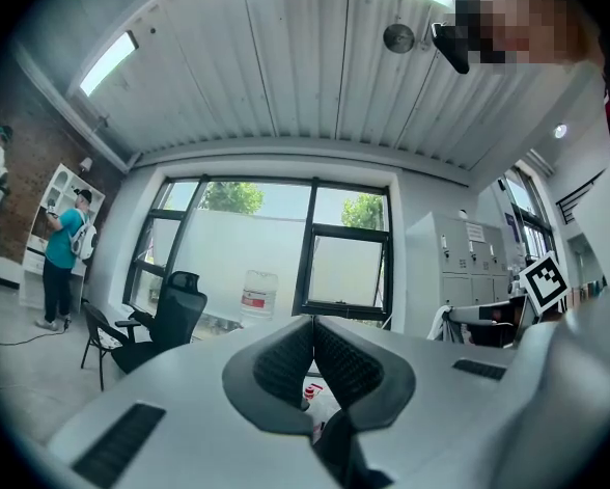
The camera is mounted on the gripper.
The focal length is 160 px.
Q: Is the point at (x=328, y=246) farther from the camera than the point at (x=407, y=257)? Yes or no?
A: yes
Q: The point at (x=323, y=178) — depth?
A: about 2.11 meters
Q: Based on this photo, what's the distance between the point at (x=323, y=178) and the point at (x=328, y=246)?
A: about 0.99 meters
